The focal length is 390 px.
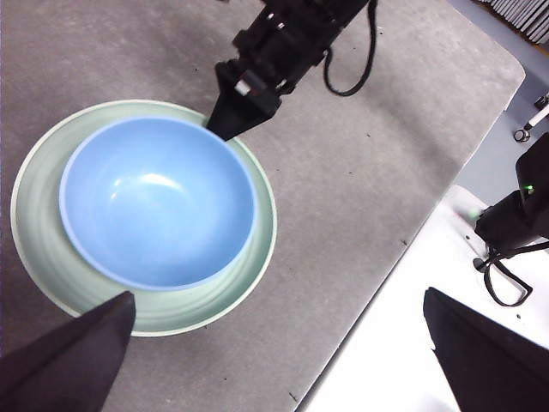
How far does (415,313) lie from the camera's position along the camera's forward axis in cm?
41.5

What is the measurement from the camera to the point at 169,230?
1.156ft

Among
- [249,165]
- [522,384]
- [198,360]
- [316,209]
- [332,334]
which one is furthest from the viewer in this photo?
[316,209]

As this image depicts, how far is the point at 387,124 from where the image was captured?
0.565 meters

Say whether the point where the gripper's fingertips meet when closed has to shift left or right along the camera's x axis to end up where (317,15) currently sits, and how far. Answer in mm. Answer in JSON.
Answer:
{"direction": "right", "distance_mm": 30}

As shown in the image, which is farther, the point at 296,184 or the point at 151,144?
the point at 296,184

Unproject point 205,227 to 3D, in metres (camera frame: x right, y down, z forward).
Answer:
(-0.070, 0.019, 0.363)

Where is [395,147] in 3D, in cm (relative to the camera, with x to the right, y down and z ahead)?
(16.1, -8.3, 54.5)

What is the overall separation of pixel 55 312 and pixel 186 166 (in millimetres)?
160

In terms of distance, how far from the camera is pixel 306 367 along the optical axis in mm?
345

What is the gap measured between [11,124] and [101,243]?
0.524 feet

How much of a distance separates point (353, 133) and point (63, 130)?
34.8 cm

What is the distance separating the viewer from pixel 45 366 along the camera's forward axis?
0.081 meters

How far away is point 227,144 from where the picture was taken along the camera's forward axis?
0.391 meters

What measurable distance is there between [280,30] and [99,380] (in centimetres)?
30.4

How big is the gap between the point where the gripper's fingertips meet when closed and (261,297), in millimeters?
248

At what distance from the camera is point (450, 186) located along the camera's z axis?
1.779 feet

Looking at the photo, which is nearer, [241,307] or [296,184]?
[241,307]

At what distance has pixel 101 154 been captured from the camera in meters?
0.321

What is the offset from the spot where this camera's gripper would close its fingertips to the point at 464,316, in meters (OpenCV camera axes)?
(0.045, -0.002, -0.025)

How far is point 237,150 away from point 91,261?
174mm

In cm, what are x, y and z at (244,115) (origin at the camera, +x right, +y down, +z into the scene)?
(-3.5, -8.6, 36.6)

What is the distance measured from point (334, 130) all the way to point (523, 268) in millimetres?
304

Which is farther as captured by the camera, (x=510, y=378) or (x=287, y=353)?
(x=287, y=353)

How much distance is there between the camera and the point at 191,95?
0.463m

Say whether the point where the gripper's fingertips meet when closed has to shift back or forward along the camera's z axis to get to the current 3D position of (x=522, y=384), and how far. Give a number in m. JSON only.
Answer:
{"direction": "back", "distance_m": 0.046}

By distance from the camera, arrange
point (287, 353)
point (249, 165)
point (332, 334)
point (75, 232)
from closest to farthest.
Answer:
point (75, 232) → point (287, 353) → point (332, 334) → point (249, 165)
